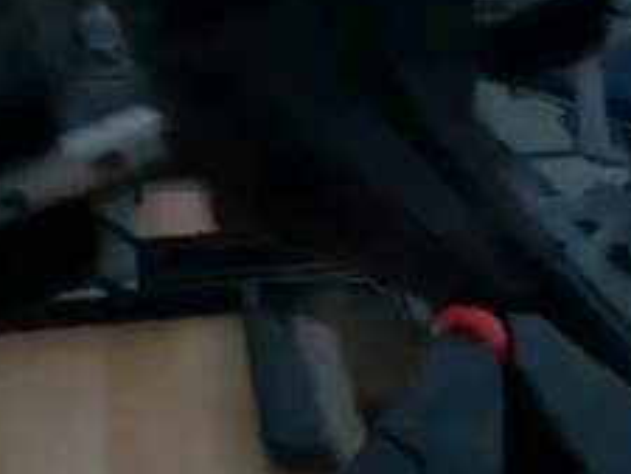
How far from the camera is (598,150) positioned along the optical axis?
75.38 inches

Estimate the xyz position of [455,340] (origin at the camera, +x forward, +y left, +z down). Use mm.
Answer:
(97, -15, 11)

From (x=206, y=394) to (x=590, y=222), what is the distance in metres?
1.884

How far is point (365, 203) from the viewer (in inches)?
6.82

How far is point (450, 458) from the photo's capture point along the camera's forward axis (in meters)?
0.070

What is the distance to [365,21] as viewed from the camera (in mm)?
186

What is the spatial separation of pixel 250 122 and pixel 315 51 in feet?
0.063

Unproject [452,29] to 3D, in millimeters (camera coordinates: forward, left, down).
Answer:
(190, -29, -44)

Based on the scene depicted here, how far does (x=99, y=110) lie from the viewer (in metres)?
0.196

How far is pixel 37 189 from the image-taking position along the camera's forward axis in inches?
7.32

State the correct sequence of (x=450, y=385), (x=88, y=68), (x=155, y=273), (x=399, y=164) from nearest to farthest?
1. (x=450, y=385)
2. (x=399, y=164)
3. (x=88, y=68)
4. (x=155, y=273)

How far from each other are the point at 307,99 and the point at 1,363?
0.407 metres

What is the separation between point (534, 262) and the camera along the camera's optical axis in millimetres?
163

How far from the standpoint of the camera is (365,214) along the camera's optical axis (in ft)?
0.572

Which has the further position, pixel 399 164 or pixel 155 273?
pixel 155 273

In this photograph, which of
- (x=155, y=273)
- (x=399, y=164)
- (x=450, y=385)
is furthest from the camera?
(x=155, y=273)

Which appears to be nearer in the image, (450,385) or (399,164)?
(450,385)

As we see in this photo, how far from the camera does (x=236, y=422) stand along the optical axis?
492mm

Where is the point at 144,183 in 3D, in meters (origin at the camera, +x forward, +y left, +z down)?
(0.203, 0.036, -0.012)

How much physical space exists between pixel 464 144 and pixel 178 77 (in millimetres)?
57

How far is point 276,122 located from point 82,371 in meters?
0.383

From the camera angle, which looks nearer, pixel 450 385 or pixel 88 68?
pixel 450 385

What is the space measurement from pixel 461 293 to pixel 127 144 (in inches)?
3.00
